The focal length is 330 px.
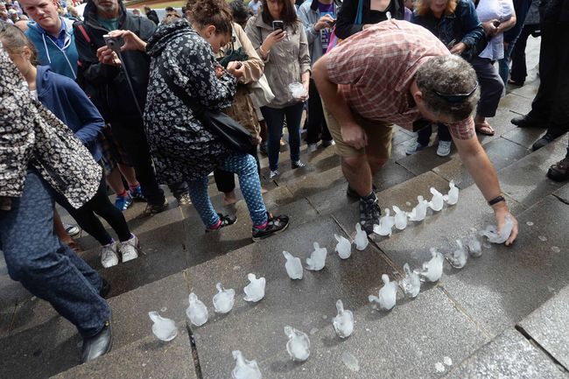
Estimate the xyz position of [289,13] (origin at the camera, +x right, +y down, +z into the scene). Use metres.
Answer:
(0.05, -1.94, 3.60)

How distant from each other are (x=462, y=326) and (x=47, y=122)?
2709 millimetres

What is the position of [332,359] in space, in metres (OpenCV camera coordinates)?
(0.24, 0.87, 1.67)

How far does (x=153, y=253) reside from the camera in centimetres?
321

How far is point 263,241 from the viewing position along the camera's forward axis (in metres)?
2.66

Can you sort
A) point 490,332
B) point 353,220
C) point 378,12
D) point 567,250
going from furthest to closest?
point 378,12 > point 353,220 > point 567,250 > point 490,332

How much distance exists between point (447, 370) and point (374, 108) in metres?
1.75

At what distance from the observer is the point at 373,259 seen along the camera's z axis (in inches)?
91.1

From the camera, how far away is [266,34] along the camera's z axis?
357cm

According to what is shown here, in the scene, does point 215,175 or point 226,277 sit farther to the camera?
point 215,175

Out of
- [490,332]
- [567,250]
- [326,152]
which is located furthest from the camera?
[326,152]

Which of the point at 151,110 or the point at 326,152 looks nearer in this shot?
the point at 151,110

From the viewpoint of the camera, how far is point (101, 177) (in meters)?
2.59

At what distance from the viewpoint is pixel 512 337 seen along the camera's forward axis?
146cm

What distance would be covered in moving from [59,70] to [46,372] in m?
2.63

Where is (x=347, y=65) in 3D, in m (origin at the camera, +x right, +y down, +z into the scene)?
(0.43, -0.84, 2.21)

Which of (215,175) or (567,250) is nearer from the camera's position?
(567,250)

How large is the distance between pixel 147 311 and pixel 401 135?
14.5 ft

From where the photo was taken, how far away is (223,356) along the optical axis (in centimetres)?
182

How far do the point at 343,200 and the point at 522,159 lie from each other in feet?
5.86

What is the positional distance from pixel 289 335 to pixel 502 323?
116 cm

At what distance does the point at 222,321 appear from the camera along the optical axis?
6.61ft

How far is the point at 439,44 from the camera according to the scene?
2160 mm
